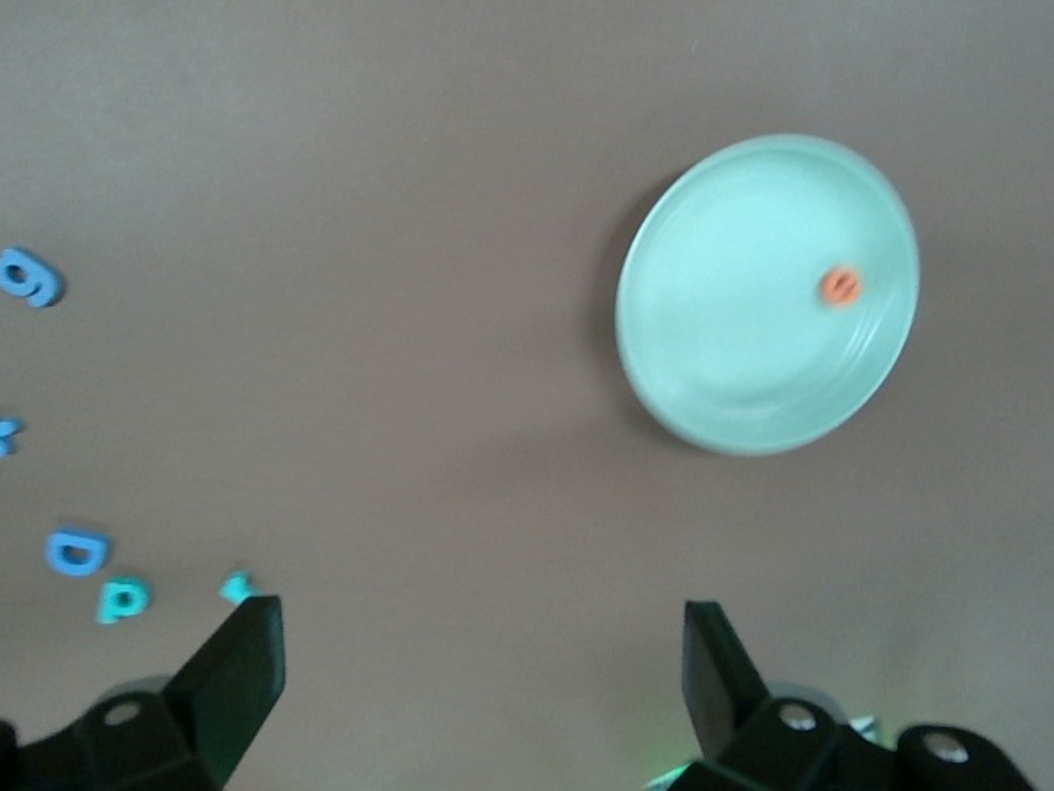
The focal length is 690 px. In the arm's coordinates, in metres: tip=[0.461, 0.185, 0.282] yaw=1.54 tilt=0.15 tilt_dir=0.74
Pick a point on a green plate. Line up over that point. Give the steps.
Green plate: pixel (750, 353)
Where the gripper would land: (466, 361)
Offset right in the image ≈ 0.188 m
Offset up in the image ≈ -0.001 m
Image right, in the arm's axes = (cos(yaw), sin(yaw)) = (cos(1.54), sin(1.54)) = (0.031, 1.000)
Image up, in the arm's axes = (-sin(yaw), cos(yaw)) = (-1.000, 0.031)
Move = offset right × image right + offset up × image up = 0.188 × (0.031, 1.000) + (-0.001) × (-1.000, 0.031) = (0.007, 0.188) m
Goal = tip + move = (0.461, 0.185) + (0.007, 0.188) = (0.468, 0.373) m
Distance to move = √(0.007² + 0.188²) = 0.188 m
Lined up before moving (within 0.02 m)? 0.188 ≥ 0.02, so no
